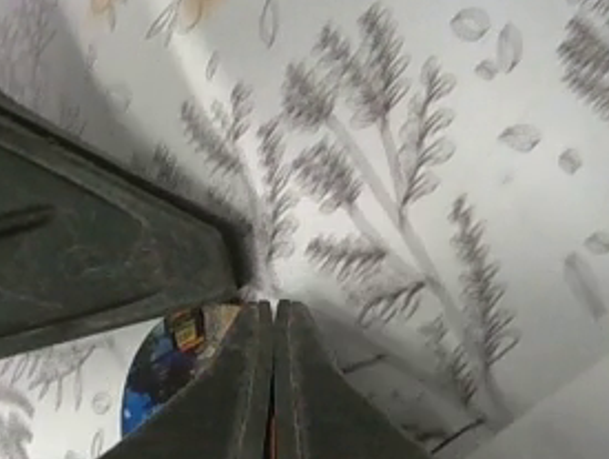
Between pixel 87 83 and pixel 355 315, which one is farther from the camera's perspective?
pixel 87 83

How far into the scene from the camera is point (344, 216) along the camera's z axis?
150mm

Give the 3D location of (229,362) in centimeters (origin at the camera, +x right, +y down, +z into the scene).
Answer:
(-1.0, 1.7, 11.1)

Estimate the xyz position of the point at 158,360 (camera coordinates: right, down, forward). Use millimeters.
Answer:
(-30, 26, 176)

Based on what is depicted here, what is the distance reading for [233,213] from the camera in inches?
6.68

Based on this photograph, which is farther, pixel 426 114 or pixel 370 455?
pixel 426 114

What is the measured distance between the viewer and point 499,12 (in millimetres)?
133

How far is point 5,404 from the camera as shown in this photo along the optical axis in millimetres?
220

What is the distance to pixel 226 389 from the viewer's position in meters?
0.101

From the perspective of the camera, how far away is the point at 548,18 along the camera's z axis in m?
0.128

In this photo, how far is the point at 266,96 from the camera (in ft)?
0.548

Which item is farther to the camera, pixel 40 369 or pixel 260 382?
pixel 40 369

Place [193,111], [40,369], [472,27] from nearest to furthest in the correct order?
[472,27] < [193,111] < [40,369]

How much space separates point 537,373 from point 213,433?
5.4 cm

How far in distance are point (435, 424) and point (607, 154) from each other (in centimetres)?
4.7

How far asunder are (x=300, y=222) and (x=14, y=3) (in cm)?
13.7

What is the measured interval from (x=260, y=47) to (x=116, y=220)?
0.045 meters

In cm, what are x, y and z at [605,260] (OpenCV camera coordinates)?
(4.0, 0.4, 11.7)

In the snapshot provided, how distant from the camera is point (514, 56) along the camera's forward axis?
13.1 cm

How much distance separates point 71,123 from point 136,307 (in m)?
0.077

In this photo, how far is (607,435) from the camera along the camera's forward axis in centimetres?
11.2

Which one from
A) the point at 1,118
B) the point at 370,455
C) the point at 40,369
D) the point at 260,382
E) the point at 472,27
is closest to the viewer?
the point at 370,455

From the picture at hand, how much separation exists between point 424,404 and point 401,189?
34 millimetres
